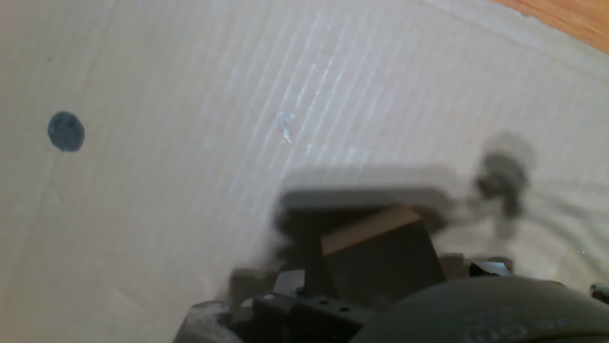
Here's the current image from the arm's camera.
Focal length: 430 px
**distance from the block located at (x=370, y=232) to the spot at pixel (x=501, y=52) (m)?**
0.131 m

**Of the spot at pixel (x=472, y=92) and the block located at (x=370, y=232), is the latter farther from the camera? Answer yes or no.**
No

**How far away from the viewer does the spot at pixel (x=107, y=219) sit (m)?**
0.248 m

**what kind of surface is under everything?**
it's a pale, flat surface with faint ridges that looks like cardboard.

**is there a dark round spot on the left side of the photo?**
yes, there's a dark round spot over on the left.

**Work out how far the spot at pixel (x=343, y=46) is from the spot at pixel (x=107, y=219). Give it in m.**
0.167 m

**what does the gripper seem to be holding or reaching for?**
it's at a brown block with a darker side, though it's hard to tell if it has a grip on it.

